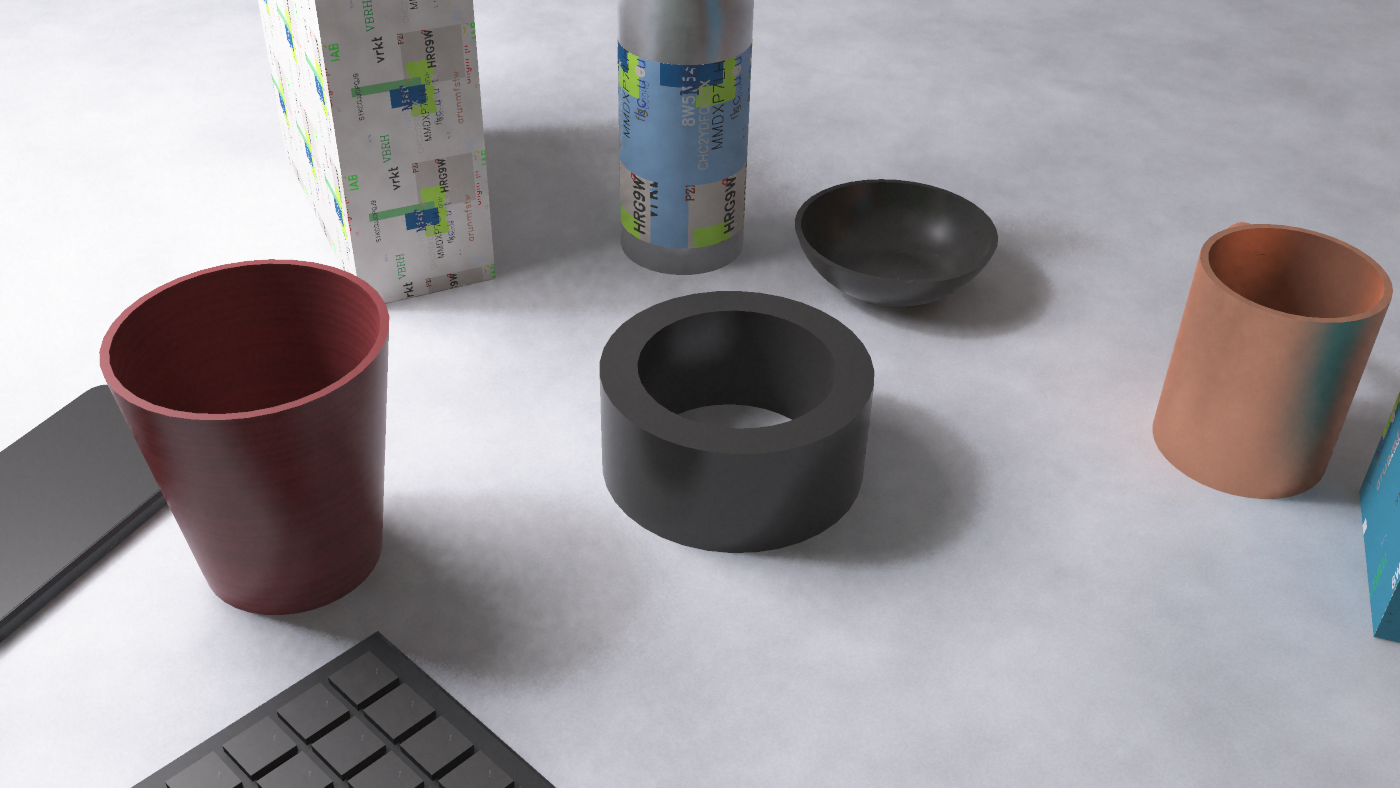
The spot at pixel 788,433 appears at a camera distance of 19.8 in.
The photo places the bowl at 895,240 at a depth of 27.2 in.
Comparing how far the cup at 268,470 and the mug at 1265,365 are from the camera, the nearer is the cup.
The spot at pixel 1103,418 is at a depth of 23.3 in.
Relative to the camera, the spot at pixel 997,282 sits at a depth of 26.5 in.
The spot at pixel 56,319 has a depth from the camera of 24.9 in.
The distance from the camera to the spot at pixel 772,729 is 18.0 in.
